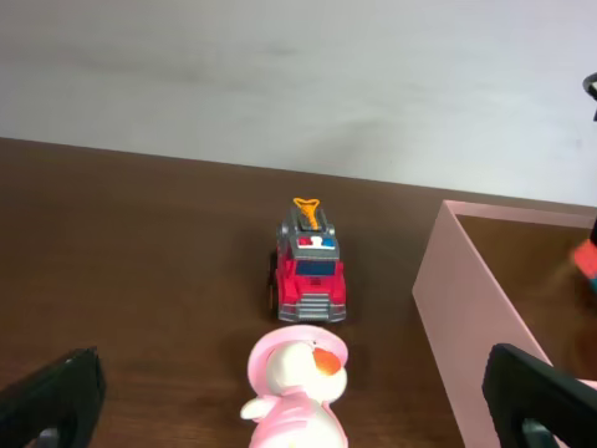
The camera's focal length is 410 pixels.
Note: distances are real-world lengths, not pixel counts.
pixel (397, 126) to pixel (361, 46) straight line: 12 cm
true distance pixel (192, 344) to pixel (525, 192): 57 cm
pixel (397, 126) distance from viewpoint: 59 cm
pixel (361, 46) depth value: 54 cm
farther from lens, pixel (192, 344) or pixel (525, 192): Pixel (525, 192)
